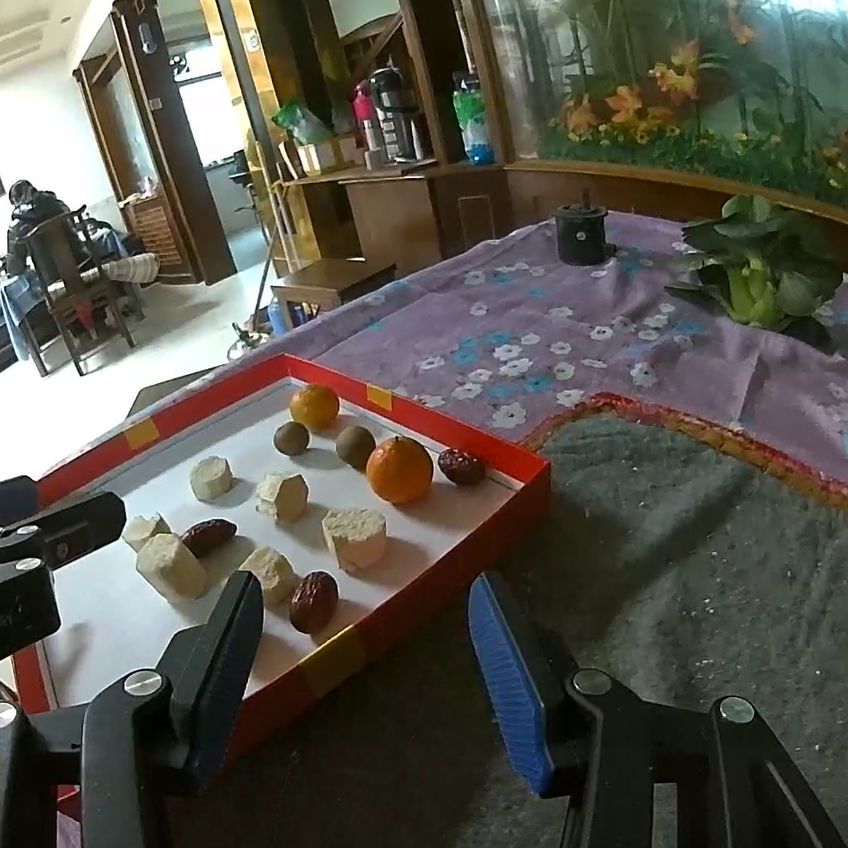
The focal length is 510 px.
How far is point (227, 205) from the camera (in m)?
3.90
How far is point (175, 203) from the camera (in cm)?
335.8
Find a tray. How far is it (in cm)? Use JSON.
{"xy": [420, 415], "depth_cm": 30.3}
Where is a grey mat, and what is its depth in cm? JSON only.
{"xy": [725, 572], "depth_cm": 18.9}
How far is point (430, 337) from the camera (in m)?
0.44
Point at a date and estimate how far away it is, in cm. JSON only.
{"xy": [315, 601], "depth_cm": 20.8}
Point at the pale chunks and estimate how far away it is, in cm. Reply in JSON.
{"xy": [171, 565], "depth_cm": 22.4}
